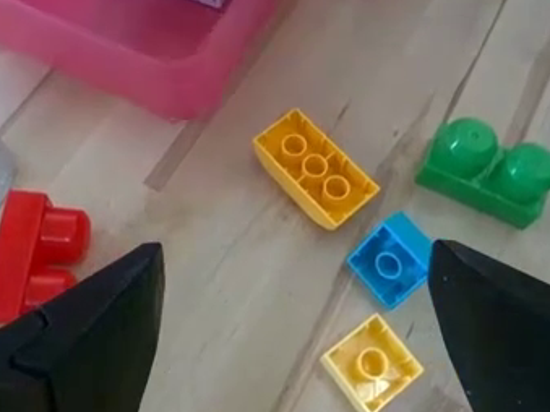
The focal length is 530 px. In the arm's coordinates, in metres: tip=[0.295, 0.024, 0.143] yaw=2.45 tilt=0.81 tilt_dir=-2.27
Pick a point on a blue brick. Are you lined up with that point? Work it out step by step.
Blue brick: pixel (390, 255)
Going straight down, the gripper lands at: (271, 356)
Error right in the picture ~ 0.056 m
Error up in the picture ~ 0.042 m
Picture right, in the arm's axes = (cos(yaw), sin(yaw)) = (cos(2.45), sin(2.45)) = (-0.770, 0.638)
Picture up, in the arm's axes = (-sin(yaw), cos(yaw)) = (-0.638, -0.770)
Move = error right * picture right + error up * picture up = 0.056 * (-0.770, 0.638) + 0.042 * (-0.638, -0.770) = (-0.070, 0.003) m
Target = tip + move = (0.295, 0.024) + (-0.070, 0.003) = (0.225, 0.027) m
Length of the move = sqrt((-0.070)**2 + 0.003**2) = 0.070 m
Lined up (within 0.02 m)? 0.070 >= 0.02, so no
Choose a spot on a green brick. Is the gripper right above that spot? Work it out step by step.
Green brick: pixel (498, 179)
Going straight down, the gripper lands at: (271, 356)
Error right in the picture ~ 0.115 m
Error up in the picture ~ 0.082 m
Picture right, in the arm's axes = (cos(yaw), sin(yaw)) = (cos(2.45), sin(2.45)) = (-0.770, 0.638)
Picture up, in the arm's axes = (-sin(yaw), cos(yaw)) = (-0.638, -0.770)
Move = error right * picture right + error up * picture up = 0.115 * (-0.770, 0.638) + 0.082 * (-0.638, -0.770) = (-0.141, 0.010) m
Target = tip + move = (0.295, 0.024) + (-0.141, 0.010) = (0.154, 0.034) m
Length of the move = sqrt((-0.141)**2 + 0.010**2) = 0.141 m
Lined up (within 0.02 m)? 0.141 >= 0.02, so no
